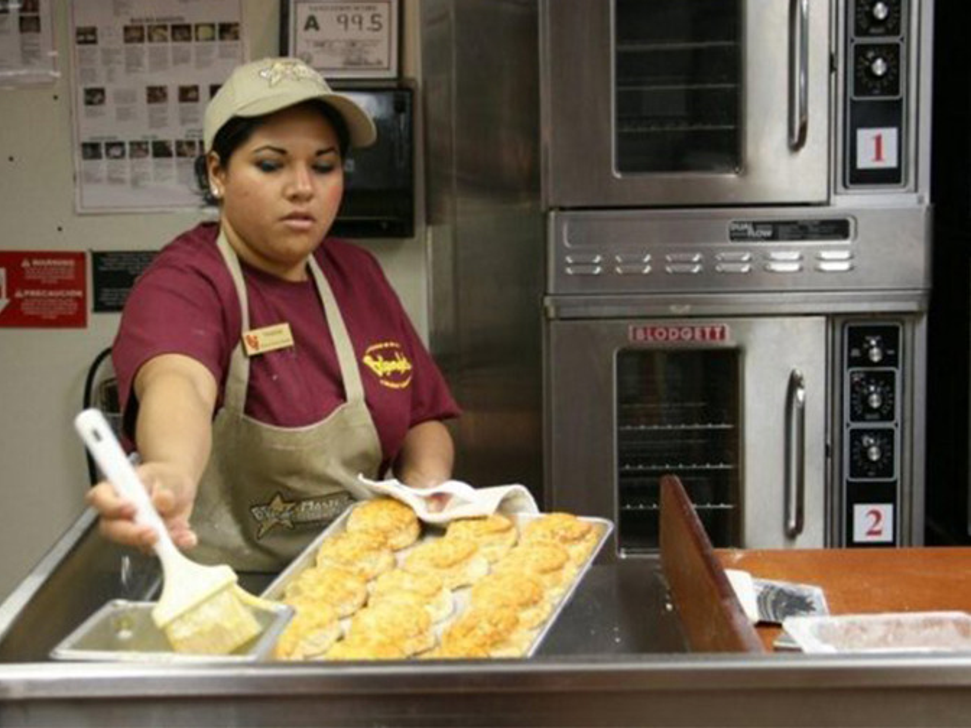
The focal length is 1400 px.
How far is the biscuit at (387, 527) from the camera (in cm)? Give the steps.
Endpoints: (352, 508), (419, 536)
Real span ≈ 9.7 cm
Span in pixels = √((419 − 352)² + (536 − 508)²) = 73 px
Depth = focal length × real span ÷ span in pixels = 1400 × 9.7 ÷ 73 = 186.0 cm
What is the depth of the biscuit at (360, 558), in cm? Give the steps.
Endpoints: (321, 544), (393, 563)
Real span ≈ 9.4 cm
Span in pixels = √((393 − 321)² + (563 − 544)²) = 74 px
Depth = focal length × real span ÷ span in pixels = 1400 × 9.4 ÷ 74 = 177.8 cm
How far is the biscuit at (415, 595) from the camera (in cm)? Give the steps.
Endpoints: (371, 585), (454, 604)
Real span ≈ 10.0 cm
Span in pixels = √((454 − 371)² + (604 − 585)²) = 85 px
Depth = focal length × real span ÷ span in pixels = 1400 × 10.0 ÷ 85 = 164.7 cm
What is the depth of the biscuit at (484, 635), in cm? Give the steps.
Endpoints: (444, 631), (516, 631)
Real span ≈ 7.8 cm
Span in pixels = 516 − 444 = 72 px
Depth = focal length × real span ÷ span in pixels = 1400 × 7.8 ÷ 72 = 151.7 cm
